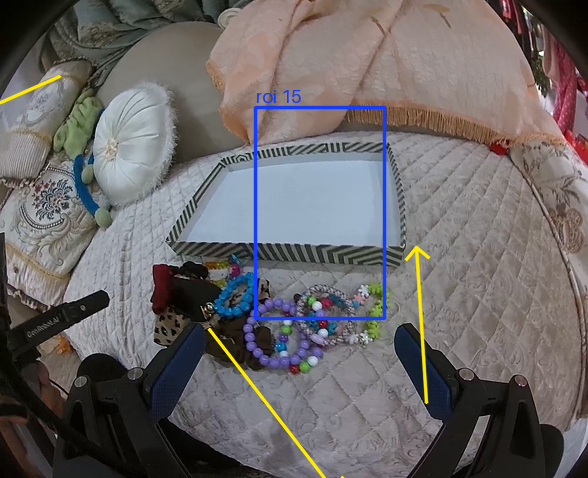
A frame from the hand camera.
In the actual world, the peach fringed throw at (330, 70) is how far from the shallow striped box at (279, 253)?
39.1 centimetres

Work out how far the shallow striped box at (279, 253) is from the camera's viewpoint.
25.8 centimetres

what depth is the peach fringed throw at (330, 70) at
33.0 centimetres

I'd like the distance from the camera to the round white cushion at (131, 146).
43.2 centimetres

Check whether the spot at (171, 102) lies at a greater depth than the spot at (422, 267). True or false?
True

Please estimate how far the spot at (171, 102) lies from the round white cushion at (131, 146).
16.4 centimetres

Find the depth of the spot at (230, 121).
45.3 centimetres

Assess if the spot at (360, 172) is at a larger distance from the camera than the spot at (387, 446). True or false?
True

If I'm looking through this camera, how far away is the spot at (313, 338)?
19.2 centimetres

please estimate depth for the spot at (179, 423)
19.0 centimetres

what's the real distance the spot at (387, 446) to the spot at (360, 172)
36.9 centimetres

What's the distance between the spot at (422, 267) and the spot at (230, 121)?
50.6 centimetres

